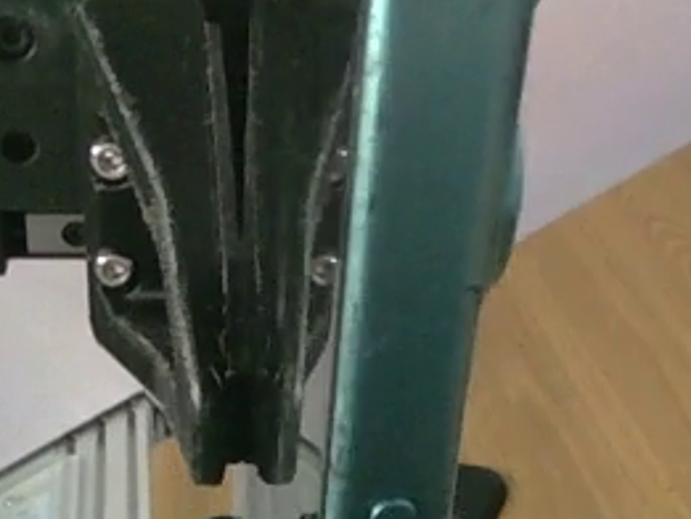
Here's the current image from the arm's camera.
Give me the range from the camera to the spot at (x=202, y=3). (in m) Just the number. 0.163
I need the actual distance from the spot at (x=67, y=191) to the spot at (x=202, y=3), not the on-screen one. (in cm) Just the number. 5.2
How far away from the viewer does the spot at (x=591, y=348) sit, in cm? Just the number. 66.1
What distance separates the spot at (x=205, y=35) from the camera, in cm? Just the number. 15.7
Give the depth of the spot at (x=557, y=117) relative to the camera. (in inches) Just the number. 31.4
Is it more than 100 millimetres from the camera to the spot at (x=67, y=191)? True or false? True
